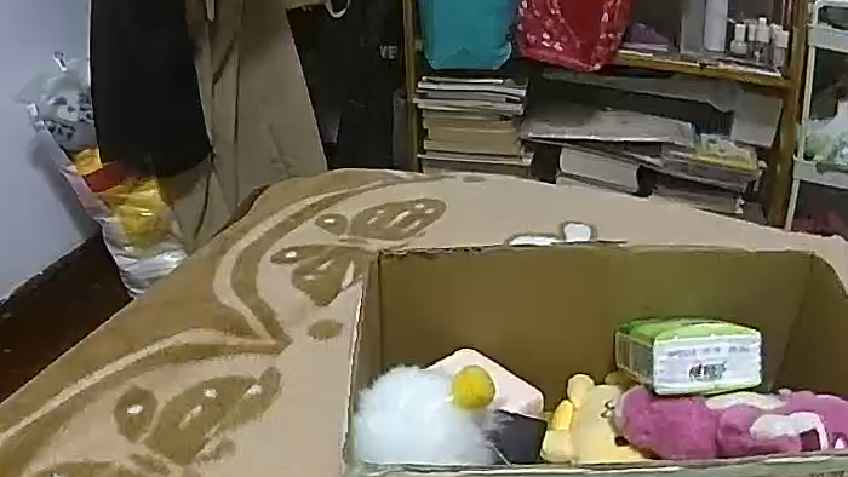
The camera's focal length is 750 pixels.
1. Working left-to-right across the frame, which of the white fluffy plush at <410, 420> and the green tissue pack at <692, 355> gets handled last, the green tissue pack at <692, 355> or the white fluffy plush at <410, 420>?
the green tissue pack
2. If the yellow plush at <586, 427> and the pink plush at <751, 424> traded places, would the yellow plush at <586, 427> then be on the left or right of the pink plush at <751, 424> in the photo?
right
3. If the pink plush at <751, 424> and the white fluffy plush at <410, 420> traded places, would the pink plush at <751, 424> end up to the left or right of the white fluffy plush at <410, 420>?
left
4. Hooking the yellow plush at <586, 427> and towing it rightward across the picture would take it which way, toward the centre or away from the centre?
away from the centre
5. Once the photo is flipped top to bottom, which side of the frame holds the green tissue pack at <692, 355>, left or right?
right
